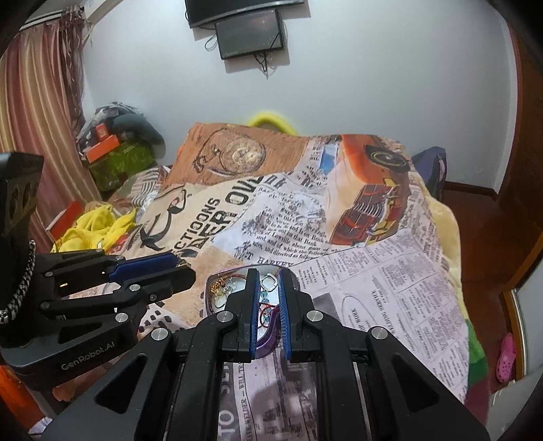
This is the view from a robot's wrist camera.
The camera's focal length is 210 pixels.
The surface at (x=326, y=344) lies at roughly 0.062 m from the camera.
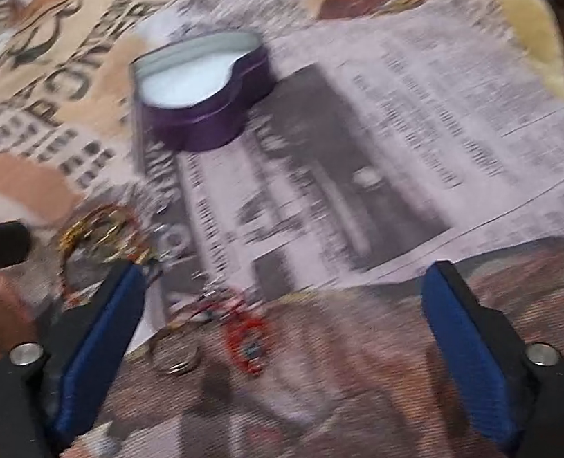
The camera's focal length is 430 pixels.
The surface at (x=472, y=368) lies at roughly 0.081 m from the camera.
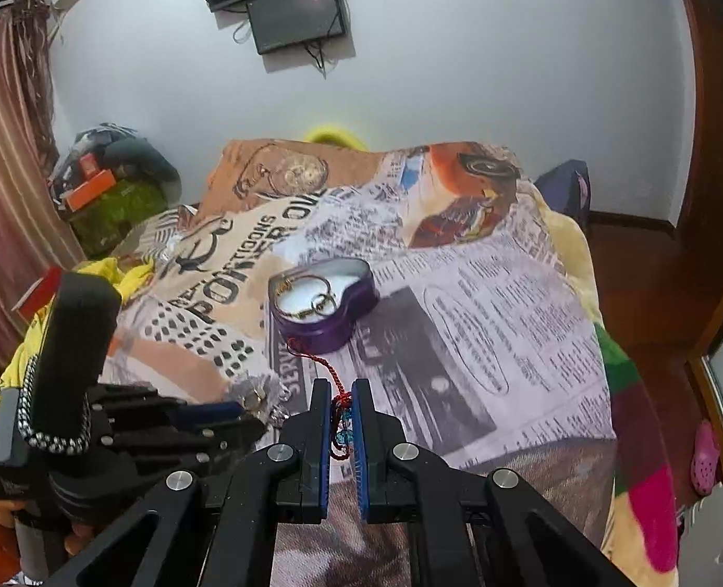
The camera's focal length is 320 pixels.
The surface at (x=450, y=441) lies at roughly 0.173 m from the camera.
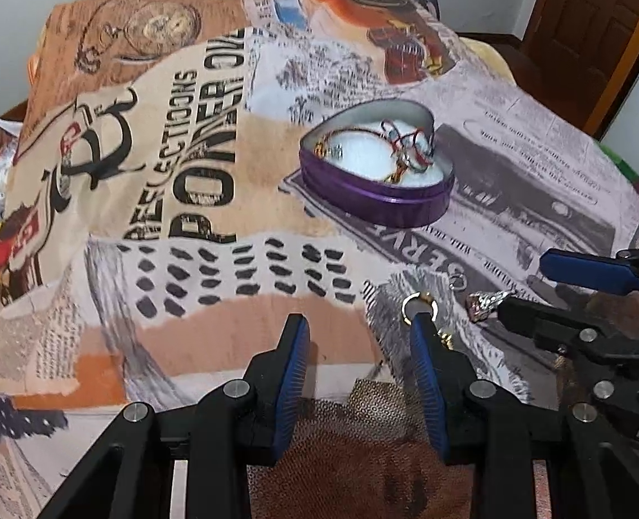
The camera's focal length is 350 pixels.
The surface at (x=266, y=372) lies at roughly 0.095 m from the camera.
